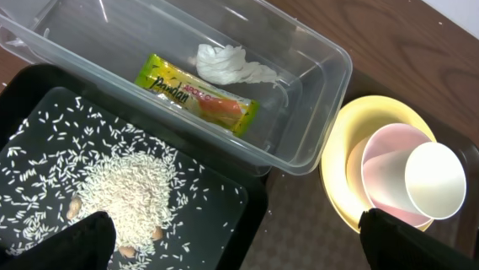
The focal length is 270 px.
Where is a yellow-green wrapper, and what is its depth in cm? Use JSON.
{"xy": [226, 110], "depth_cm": 31.0}
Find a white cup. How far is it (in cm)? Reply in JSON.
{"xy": [413, 177], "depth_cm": 27.2}
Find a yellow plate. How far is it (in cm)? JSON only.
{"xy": [370, 111], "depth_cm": 36.6}
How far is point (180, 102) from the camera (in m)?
0.308
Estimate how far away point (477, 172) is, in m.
0.392
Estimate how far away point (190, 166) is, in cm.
30.7
